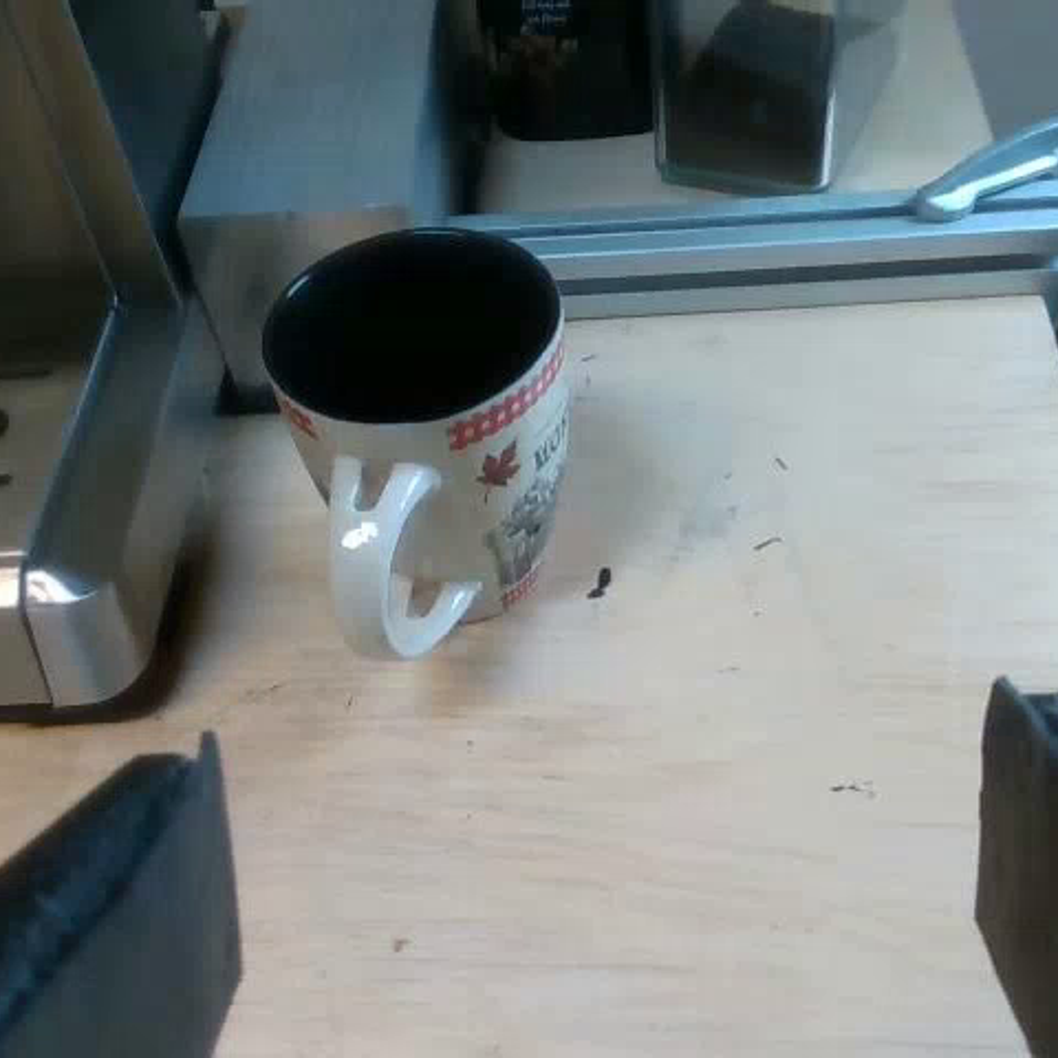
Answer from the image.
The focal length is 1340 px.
### Tell me how wide the mug located at [411, 347] is. (in centimetres)
7.3 centimetres

### Tell me the actual length of the mug located at [411, 347]. (in centimetres)
11.9 centimetres

### Work out how far the mug located at [411, 347] is from the espresso machine located at [38, 364]. (in centimetres)
12.2 centimetres

